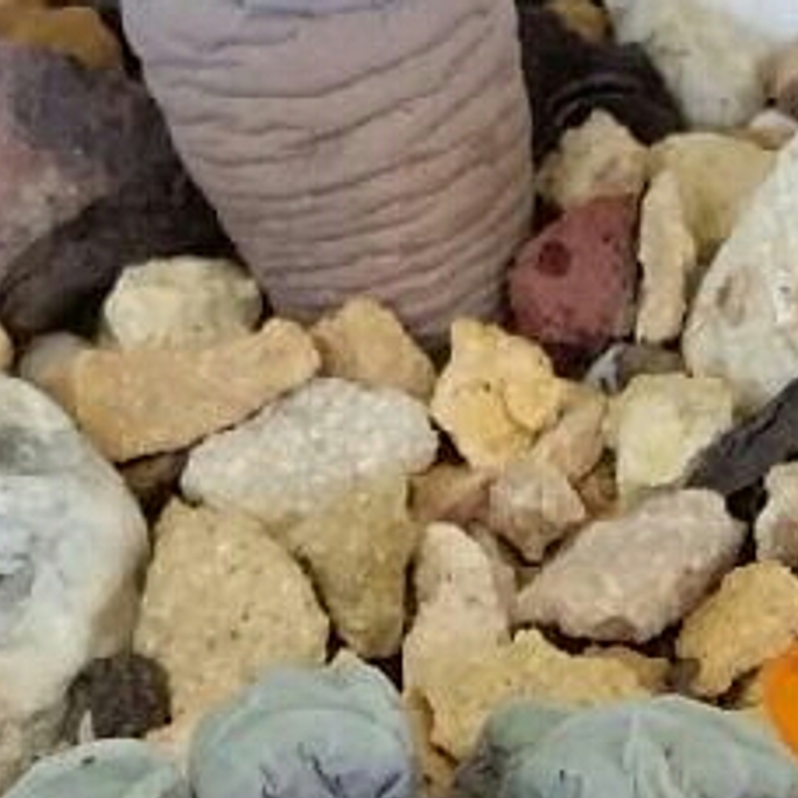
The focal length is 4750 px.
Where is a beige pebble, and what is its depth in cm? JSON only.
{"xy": [183, 390], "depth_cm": 22.5}
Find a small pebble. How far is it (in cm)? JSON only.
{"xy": [309, 449], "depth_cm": 22.6}
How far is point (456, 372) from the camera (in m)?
0.229
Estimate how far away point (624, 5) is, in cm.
24.8
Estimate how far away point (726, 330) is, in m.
0.230
